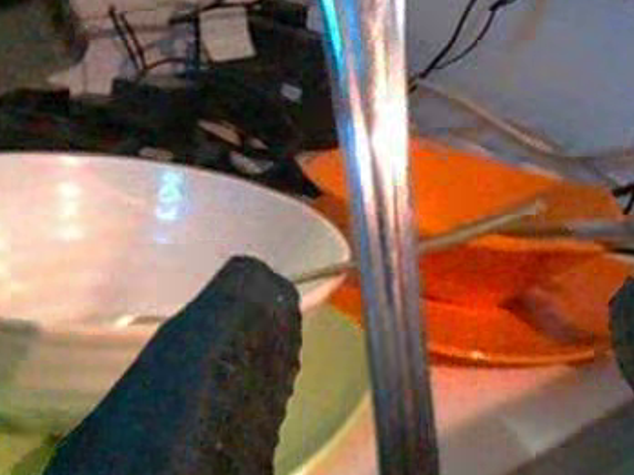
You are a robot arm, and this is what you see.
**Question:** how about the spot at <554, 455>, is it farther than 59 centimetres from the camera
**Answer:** No.

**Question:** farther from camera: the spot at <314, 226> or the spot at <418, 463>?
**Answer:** The spot at <314, 226>.

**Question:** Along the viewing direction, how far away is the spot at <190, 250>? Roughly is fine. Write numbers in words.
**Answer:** Thirty centimetres.

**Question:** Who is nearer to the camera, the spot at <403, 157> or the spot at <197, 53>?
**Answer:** The spot at <403, 157>.

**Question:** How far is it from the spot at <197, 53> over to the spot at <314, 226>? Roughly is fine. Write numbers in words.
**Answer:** Forty-seven centimetres.

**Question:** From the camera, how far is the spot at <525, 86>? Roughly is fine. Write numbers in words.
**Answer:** Sixty centimetres.

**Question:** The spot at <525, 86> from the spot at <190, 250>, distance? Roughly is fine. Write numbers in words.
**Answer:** Thirty-nine centimetres.

